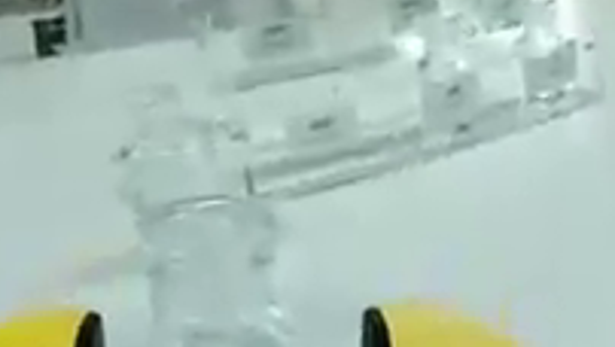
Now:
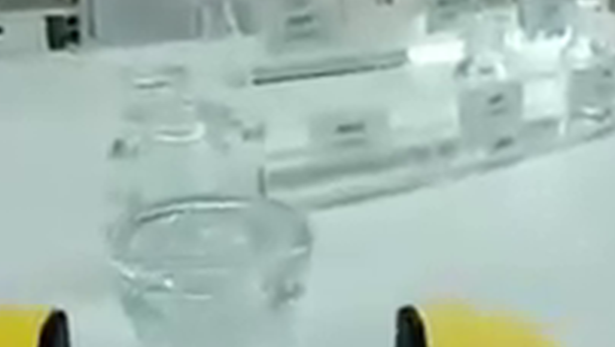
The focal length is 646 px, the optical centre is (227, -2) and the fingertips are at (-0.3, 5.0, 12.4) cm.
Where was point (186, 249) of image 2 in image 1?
[185, 235]
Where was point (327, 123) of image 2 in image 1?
[301, 121]
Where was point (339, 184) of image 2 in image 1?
[315, 173]
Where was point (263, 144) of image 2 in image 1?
[246, 142]
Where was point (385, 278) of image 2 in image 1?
[356, 254]
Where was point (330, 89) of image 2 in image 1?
[303, 90]
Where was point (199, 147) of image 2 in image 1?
[192, 158]
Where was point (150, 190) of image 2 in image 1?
[152, 194]
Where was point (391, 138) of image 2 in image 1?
[359, 131]
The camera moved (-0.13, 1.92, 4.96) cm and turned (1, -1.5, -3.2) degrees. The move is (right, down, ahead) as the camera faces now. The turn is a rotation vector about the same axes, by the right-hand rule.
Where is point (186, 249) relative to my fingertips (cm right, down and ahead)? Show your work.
Same point in image 1: (185, 235)
Lens distortion: too large to triangulate
Estimated depth ≈ 11.2 cm
Right of the camera ≈ -0.8 cm
Down from the camera ≈ 4.6 cm
Offset = (right, down, depth) - fingertips = (-0.8, 4.6, 11.2) - (-0.3, 5.0, 12.4) = (-0.5, -0.4, -1.2) cm
If I closed now, would that point be between the fingertips? yes
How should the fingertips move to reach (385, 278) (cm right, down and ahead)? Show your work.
Same point in image 1: (356, 254)
Lens distortion: too large to triangulate
Estimated depth ≈ 25.6 cm
Right of the camera ≈ 6.9 cm
Down from the camera ≈ 12.2 cm
Offset = (right, down, depth) - fingertips = (6.9, 12.2, 25.6) - (-0.3, 5.0, 12.4) = (7.2, 7.2, 13.2) cm
If I closed now, would that point be between the fingertips? no
